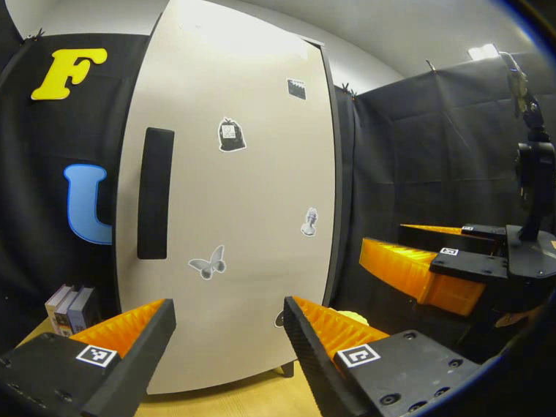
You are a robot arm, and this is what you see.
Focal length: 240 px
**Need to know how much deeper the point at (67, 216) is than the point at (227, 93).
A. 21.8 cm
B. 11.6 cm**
A. 21.8 cm

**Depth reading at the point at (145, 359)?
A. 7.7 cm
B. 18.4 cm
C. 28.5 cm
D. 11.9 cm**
A. 7.7 cm

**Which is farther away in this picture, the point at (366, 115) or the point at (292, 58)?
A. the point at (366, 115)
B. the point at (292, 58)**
A. the point at (366, 115)

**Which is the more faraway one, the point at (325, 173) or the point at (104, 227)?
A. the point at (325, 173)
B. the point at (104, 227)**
B. the point at (104, 227)

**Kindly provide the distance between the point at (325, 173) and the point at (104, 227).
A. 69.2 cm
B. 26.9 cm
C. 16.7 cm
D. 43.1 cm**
A. 69.2 cm

